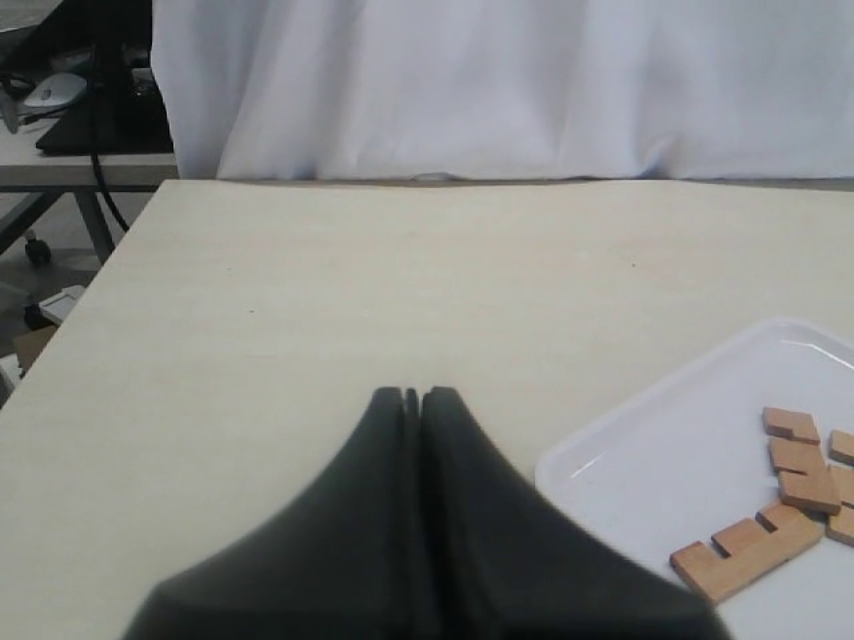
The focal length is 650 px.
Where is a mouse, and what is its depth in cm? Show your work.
Location: (58, 92)
Edges: (34, 90), (84, 90)
Apparent size = 84 - 34 = 50 px
Physical size ~ 5.6 cm
Depth = focal length * physical size / apparent size = 650 * 5.6 / 50 = 72.8 cm
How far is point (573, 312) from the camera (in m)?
0.47
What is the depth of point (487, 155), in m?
0.66
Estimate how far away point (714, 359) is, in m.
0.42
